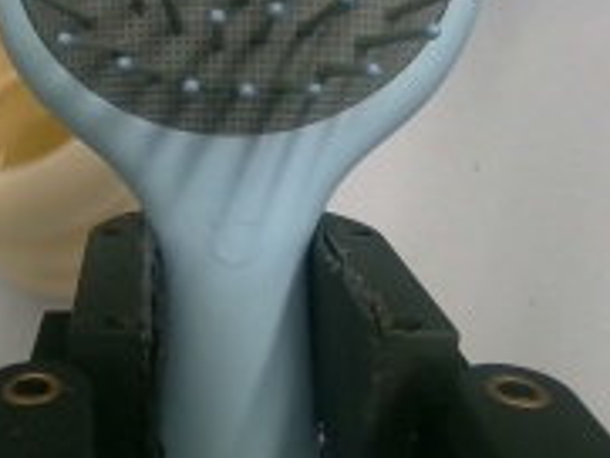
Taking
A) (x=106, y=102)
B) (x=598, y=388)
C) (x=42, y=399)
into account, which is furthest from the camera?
(x=598, y=388)

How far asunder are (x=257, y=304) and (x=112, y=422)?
0.082ft

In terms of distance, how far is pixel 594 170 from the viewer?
316mm

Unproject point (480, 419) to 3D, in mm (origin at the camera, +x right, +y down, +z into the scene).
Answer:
(15, 17, 69)

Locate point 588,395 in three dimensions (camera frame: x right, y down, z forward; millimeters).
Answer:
(99, 60, 285)

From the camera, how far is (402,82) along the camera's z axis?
0.302 ft

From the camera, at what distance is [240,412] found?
0.285 ft

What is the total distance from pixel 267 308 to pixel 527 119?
0.258m

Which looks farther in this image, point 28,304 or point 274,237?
point 28,304

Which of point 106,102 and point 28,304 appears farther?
point 28,304

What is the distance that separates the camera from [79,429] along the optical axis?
61 millimetres

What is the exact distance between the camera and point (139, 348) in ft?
0.235

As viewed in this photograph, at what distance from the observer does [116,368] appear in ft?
0.233

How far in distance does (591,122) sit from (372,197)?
3.69 inches

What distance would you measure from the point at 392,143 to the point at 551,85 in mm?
70

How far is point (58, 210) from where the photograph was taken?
21.6 cm

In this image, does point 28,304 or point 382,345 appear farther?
point 28,304

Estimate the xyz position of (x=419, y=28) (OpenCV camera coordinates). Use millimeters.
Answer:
(13, -24, 92)

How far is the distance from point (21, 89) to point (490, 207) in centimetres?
19.0

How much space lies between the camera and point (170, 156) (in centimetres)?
8.9

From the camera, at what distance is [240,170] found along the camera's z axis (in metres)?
0.090

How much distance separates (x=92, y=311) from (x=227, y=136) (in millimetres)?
28

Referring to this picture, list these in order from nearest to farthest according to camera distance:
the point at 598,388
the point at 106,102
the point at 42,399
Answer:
the point at 42,399 → the point at 106,102 → the point at 598,388
